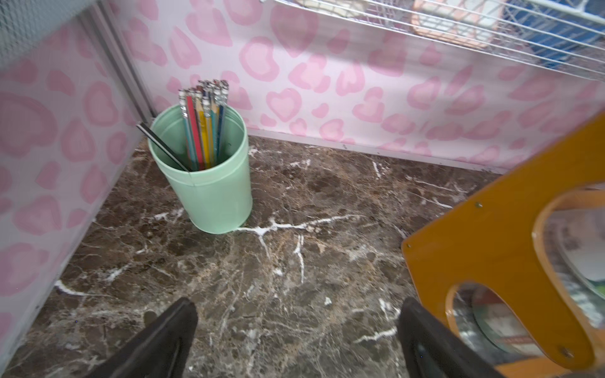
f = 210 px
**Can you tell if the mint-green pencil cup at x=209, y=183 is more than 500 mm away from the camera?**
no

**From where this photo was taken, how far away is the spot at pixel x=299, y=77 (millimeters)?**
388 mm

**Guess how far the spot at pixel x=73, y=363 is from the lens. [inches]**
9.5 in

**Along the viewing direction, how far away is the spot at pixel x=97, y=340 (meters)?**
0.255 m

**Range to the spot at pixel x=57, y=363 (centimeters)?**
24.0 cm

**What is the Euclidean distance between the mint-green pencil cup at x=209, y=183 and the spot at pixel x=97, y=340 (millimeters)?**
233 mm

